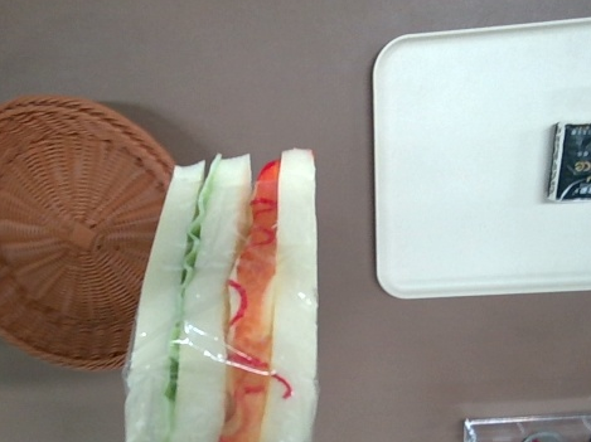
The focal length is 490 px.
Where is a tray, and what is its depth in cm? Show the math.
Location: (470, 103)
Edge pixels: (525, 26), (537, 291)
Size in pixels = sqrt((537 - 525)^2 + (291 - 26)^2) = 265 px
Real size: about 27.0 cm
Depth = focal length * real size / size in pixels = 490 * 27.0 / 265 = 49.9 cm
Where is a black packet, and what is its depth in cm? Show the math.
Location: (587, 147)
Edge pixels: (581, 199), (590, 123)
Size in pixels = sqrt((590 - 581)^2 + (199 - 123)^2) = 77 px
Real size: about 7.1 cm
Depth = focal length * real size / size in pixels = 490 * 7.1 / 77 = 45.2 cm
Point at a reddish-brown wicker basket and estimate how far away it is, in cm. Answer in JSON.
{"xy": [52, 183], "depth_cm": 52.6}
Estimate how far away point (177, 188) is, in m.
0.183
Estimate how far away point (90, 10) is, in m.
0.479
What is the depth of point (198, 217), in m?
0.169
